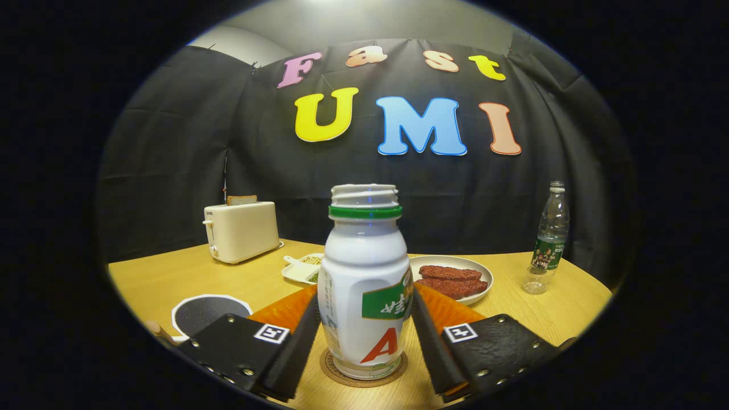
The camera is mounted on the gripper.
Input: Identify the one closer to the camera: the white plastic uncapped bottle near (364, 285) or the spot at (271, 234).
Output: The white plastic uncapped bottle near (364, 285) is nearer.
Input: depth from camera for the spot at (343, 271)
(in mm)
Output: Maybe 95 mm.
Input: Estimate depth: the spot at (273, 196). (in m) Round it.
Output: About 0.83 m.
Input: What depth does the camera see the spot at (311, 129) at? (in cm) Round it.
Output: Depth: 74 cm.
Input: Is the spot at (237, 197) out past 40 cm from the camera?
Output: yes
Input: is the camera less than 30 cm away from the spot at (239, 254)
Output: no
